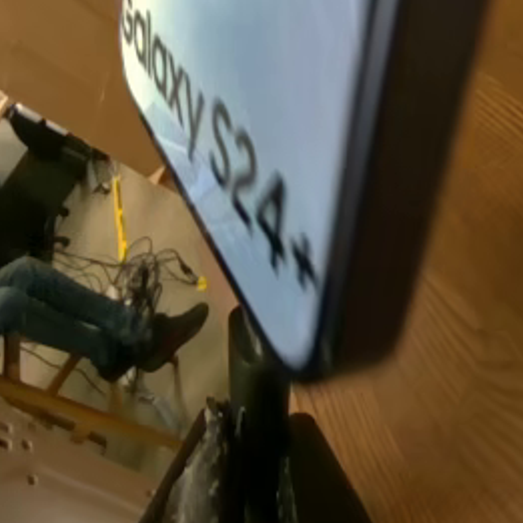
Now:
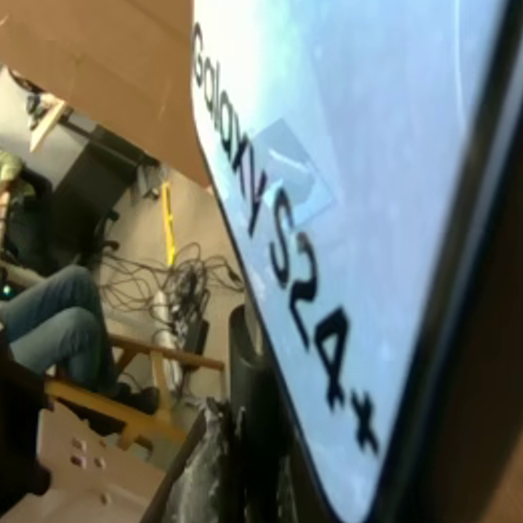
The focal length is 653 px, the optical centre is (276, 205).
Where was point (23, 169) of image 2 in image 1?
out of view
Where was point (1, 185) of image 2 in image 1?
out of view
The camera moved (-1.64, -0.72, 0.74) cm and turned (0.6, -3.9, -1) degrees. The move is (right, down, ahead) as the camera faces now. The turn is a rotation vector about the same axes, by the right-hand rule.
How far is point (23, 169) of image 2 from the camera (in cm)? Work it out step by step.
In image 1: out of view, so can't triangulate
Estimated depth ≈ 377.2 cm
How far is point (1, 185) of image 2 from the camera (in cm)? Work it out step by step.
In image 1: out of view, so can't triangulate
Estimated depth ≈ 360.5 cm
